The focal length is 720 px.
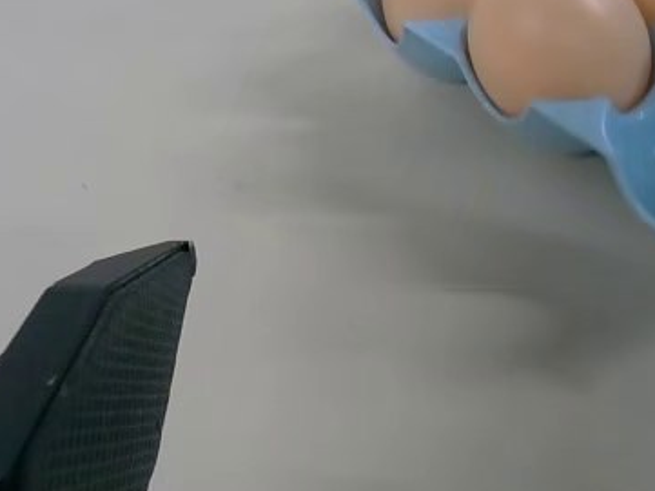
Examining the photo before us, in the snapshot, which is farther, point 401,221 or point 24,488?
point 401,221

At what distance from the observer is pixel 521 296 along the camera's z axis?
5.60 inches

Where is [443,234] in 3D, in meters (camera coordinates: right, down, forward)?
(0.026, -0.002, 0.157)

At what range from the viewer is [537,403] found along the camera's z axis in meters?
0.123

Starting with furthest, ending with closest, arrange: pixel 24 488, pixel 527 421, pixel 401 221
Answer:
pixel 401 221 > pixel 527 421 > pixel 24 488

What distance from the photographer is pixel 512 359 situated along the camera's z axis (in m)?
0.132

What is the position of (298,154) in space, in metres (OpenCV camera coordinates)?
(-0.007, -0.023, 0.183)

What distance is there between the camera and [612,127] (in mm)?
128

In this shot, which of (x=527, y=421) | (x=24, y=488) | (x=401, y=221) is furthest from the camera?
(x=401, y=221)

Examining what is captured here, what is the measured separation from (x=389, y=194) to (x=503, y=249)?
0.031m

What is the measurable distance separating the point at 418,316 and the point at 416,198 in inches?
1.35

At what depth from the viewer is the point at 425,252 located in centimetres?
15.4

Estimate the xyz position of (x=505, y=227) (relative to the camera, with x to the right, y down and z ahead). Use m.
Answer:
(0.039, -0.004, 0.156)

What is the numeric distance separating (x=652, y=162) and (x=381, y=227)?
59 millimetres

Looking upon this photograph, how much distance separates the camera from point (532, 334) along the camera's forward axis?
5.32 inches

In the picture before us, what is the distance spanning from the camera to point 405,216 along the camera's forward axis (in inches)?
6.39

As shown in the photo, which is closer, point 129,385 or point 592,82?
point 129,385

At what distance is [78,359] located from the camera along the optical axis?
68 millimetres

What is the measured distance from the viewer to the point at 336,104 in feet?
0.637

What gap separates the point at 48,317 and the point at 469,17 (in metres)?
0.106

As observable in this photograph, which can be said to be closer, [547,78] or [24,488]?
[24,488]
